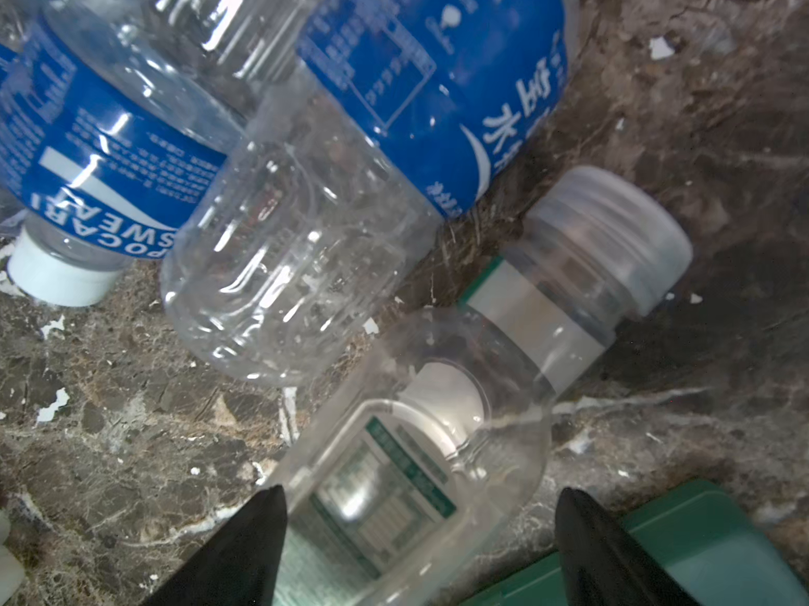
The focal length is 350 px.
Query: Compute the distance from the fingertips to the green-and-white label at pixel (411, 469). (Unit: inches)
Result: 0.6 inches, roughly.
